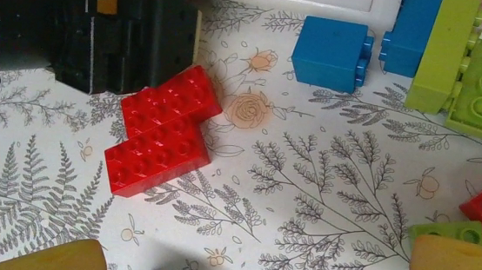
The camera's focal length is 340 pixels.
### Suppose the picture is rotated 360 degrees. Which side of the gripper would the blue brick at <331, 55> then be on, right or left?
right

### If the blue brick at <331, 55> and the lime green brick at <451, 39> were accidentally swapped, on which side of the blue brick at <331, 55> would the lime green brick at <451, 39> then be, left or right?
left

